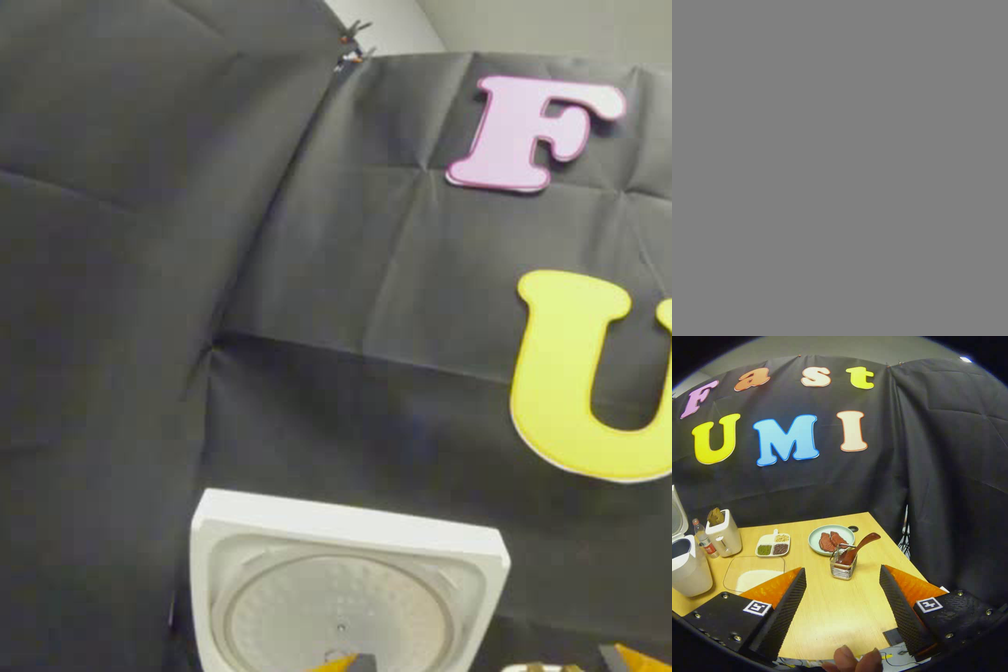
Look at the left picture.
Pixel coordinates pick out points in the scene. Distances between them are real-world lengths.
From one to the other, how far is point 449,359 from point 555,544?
15.09 inches

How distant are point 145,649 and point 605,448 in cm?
96.5

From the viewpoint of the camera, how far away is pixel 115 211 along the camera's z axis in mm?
760

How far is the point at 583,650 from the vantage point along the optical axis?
575 millimetres

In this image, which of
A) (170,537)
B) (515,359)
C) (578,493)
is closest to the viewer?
(578,493)

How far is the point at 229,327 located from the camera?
3.349 feet

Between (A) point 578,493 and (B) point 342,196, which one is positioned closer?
(A) point 578,493

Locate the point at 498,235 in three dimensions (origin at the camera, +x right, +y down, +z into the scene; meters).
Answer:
(0.272, -0.207, 0.836)

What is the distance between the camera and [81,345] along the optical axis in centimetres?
73.4

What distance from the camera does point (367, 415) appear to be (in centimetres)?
84.2

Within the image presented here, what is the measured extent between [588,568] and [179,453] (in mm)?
773

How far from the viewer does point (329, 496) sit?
2.739 feet

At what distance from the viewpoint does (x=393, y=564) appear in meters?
0.362

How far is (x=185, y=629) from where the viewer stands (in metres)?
0.860

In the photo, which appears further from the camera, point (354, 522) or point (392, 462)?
point (392, 462)

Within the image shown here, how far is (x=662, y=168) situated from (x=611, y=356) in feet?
1.394

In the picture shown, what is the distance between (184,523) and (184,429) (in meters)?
0.213

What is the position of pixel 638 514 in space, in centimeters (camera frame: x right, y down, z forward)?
(44.3, 29.6, 59.5)

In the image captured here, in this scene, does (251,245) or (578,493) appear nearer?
(578,493)

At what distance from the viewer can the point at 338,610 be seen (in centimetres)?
37.4

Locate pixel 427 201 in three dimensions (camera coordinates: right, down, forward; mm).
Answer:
(159, -297, 925)

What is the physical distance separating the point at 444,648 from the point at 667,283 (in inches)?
27.02

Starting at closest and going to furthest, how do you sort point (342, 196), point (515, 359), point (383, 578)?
point (383, 578), point (515, 359), point (342, 196)
